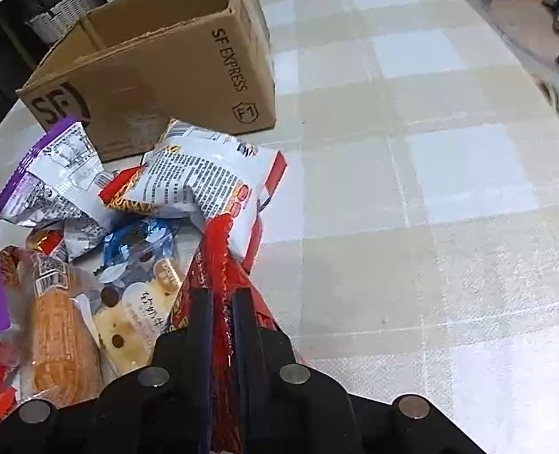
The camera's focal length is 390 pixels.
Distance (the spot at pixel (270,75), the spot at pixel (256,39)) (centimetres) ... 3.8
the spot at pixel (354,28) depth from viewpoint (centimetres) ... 37.2
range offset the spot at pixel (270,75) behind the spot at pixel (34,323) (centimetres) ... 12.3
